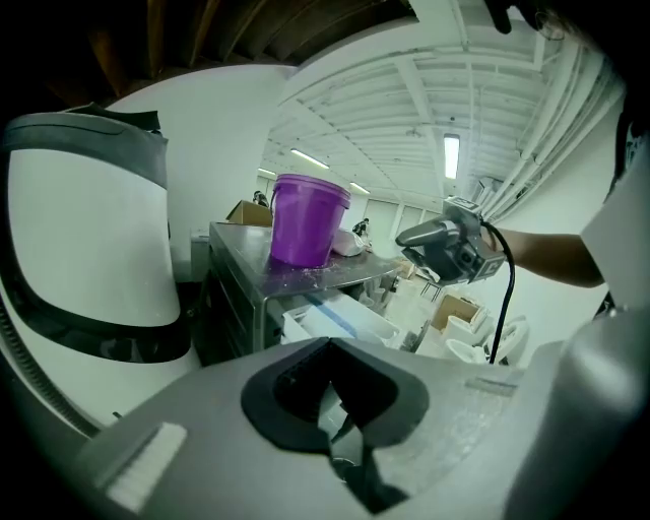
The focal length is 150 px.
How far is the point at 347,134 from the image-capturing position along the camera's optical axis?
7.553 ft

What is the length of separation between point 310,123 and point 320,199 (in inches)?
119.41

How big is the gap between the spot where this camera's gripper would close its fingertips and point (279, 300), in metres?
0.108

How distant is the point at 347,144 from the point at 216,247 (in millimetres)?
3341

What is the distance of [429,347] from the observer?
65.50 inches

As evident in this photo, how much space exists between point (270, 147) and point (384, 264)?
14.032 ft

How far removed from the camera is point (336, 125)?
2.116 meters

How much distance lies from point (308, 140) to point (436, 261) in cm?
371.7

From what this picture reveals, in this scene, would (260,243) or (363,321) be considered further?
(260,243)

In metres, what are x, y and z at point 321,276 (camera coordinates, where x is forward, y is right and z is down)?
(0.273, -0.009, 0.026)

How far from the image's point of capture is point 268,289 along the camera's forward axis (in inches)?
7.43

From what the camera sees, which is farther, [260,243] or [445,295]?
[445,295]

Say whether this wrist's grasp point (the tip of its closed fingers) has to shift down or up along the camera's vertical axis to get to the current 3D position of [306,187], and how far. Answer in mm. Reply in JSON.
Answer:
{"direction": "up", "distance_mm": 181}

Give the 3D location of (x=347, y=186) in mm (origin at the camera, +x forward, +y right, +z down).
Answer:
(4972, 750, -2648)

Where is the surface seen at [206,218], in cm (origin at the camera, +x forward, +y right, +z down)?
(112.5, -105.4, -38.5)

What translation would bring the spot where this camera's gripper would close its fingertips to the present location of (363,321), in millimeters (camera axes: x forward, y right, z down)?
(161, 61, 57)

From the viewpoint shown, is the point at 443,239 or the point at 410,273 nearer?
the point at 443,239

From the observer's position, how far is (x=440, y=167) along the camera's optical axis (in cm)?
203.5

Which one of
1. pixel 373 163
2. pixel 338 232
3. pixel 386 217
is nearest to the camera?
pixel 338 232

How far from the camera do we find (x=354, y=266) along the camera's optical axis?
39.2 cm

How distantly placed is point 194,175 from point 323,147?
298.6cm

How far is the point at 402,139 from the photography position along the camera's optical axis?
77.50 inches

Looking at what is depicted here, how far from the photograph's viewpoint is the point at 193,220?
3.409 feet

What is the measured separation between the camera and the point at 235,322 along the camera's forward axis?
27.0 cm

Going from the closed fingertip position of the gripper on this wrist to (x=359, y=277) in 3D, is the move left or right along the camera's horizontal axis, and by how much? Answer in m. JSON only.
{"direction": "right", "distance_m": 0.061}

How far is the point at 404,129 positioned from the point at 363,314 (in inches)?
106.51

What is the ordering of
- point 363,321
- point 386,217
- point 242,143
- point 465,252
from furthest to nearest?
point 386,217 > point 242,143 > point 363,321 > point 465,252
